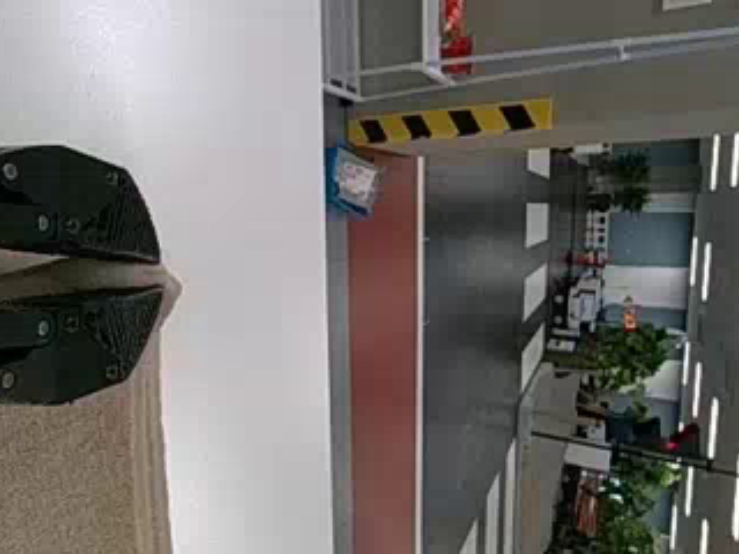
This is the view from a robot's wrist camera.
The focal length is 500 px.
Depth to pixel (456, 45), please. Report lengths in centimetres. Somewhere near 168.5 centimetres.
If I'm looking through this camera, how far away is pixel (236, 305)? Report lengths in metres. I'd say 0.346 metres.
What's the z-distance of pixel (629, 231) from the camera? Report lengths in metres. 14.146 metres or so.
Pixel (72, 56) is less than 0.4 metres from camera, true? Yes
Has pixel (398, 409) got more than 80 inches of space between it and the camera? Yes
